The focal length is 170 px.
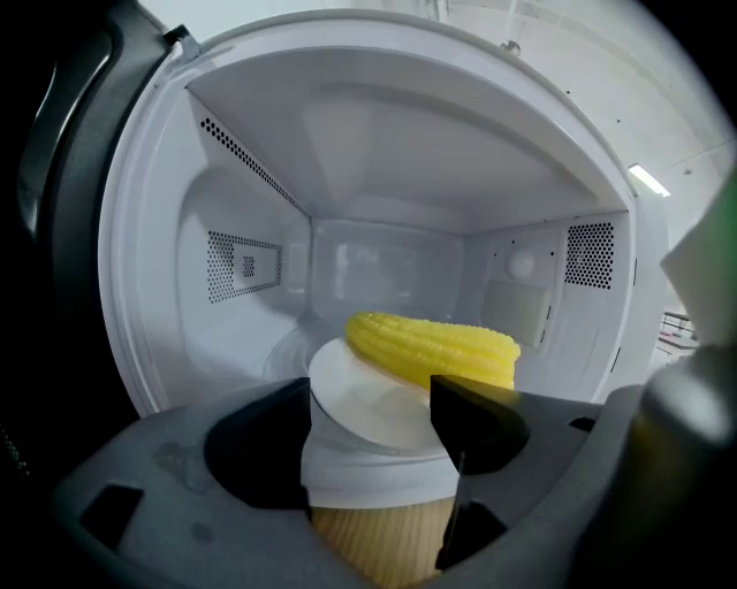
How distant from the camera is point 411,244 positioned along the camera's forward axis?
1.008ft

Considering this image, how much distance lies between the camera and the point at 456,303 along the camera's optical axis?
0.325m

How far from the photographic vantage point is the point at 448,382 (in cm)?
7.3

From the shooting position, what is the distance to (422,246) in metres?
0.308

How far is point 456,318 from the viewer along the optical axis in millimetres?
319

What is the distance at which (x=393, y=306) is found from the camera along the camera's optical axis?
1.078ft

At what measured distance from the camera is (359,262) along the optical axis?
12.18 inches

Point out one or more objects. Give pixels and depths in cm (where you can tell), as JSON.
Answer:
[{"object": "microwave", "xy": [248, 266]}, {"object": "corn", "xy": [432, 349], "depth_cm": 12.2}, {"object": "smooth white plate", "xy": [363, 404]}]

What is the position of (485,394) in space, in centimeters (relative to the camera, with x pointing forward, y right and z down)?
(5.3, 4.3, 3.8)

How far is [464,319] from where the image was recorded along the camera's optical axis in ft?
0.968

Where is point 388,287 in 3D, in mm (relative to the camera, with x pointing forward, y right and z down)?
(321, 32, -13)
